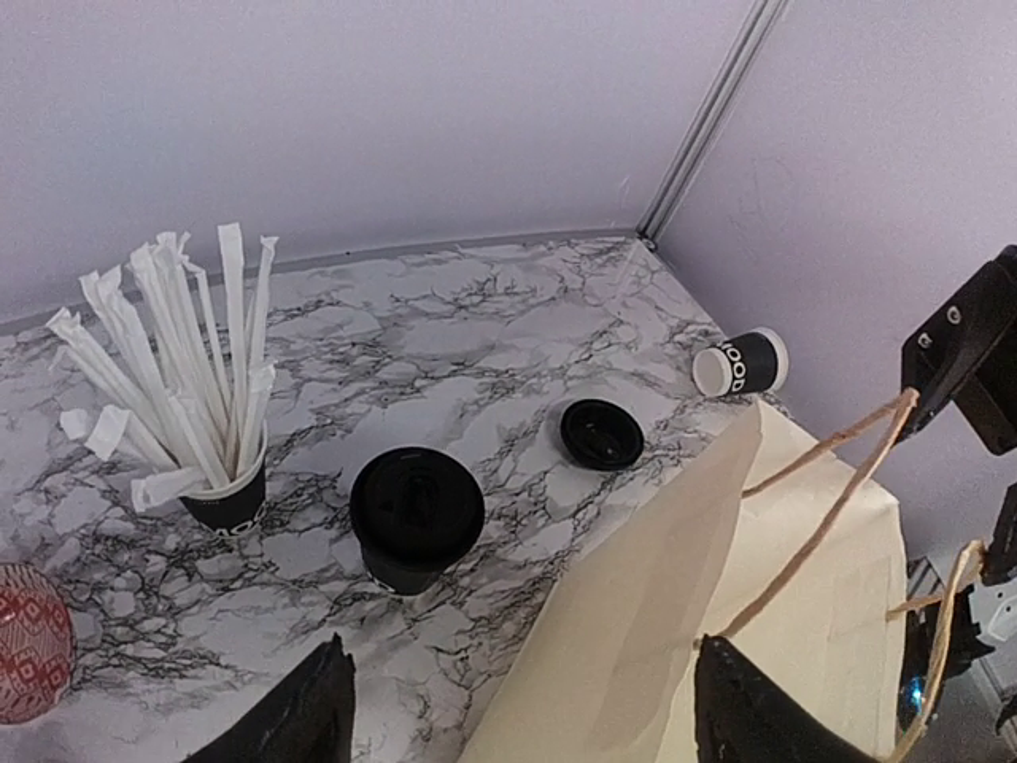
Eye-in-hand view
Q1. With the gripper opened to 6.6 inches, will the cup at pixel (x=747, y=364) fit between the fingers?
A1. yes

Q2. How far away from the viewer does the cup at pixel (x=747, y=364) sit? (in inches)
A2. 25.2

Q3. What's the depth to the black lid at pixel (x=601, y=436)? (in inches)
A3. 22.1

